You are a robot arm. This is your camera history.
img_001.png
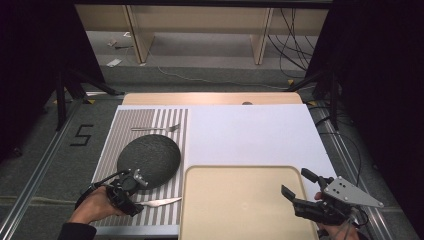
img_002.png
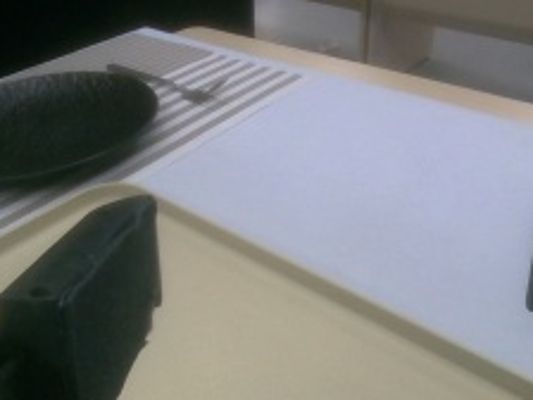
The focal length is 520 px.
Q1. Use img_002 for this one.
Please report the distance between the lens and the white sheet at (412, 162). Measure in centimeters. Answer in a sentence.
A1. That's 43.4cm.

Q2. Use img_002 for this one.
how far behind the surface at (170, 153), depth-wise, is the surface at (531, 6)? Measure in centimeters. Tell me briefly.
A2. Close to 87.4cm.

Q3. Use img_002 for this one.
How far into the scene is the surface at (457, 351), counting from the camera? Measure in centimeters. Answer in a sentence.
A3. It's roughly 26.9cm from the lens.

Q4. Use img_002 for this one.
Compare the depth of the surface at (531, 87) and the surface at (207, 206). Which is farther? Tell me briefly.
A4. Looks like the surface at (531, 87).

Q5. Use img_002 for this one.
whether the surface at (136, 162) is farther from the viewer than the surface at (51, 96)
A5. nope

